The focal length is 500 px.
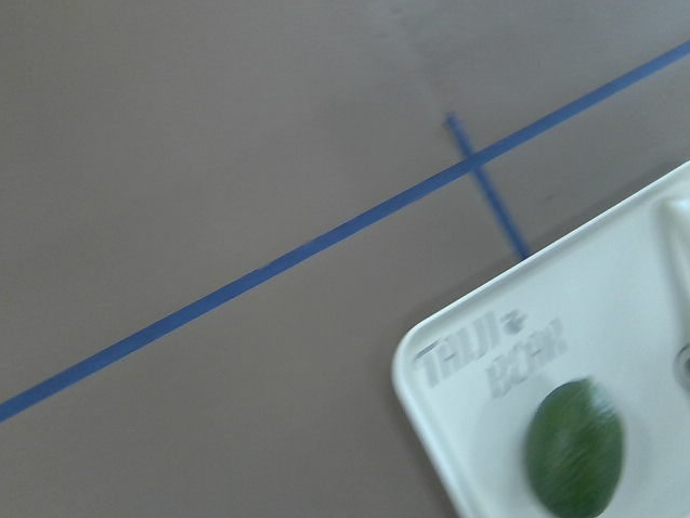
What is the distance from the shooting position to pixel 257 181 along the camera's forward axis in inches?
12.71

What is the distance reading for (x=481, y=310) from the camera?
33.3 centimetres

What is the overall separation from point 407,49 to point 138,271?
235 millimetres

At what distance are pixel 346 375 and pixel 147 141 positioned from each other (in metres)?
0.191

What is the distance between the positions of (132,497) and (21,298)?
0.130 m

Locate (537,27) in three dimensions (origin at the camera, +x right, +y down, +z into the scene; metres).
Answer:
(0.144, -0.173, 0.376)

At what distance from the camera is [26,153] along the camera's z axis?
301 mm

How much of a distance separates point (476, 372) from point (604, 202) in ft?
0.519

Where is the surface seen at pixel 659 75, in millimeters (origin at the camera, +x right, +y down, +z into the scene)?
(243, -142, 389)

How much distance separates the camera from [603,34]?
15.19 inches

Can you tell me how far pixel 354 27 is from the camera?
35.1cm

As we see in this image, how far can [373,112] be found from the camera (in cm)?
34.4

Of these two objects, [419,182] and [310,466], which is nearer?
[310,466]

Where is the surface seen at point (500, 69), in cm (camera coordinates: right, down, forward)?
(11.3, -13.7, 36.5)

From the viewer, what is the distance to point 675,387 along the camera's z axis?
0.348 metres

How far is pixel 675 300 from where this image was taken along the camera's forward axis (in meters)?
0.359

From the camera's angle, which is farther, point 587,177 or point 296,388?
point 587,177

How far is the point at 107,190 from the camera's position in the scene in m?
0.306

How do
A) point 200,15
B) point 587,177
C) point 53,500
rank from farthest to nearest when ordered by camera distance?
point 587,177 → point 200,15 → point 53,500

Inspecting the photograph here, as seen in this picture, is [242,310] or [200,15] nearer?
[242,310]

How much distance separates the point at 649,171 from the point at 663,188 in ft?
0.052

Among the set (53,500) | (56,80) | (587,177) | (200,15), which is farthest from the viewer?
(587,177)

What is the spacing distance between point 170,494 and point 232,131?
0.727ft
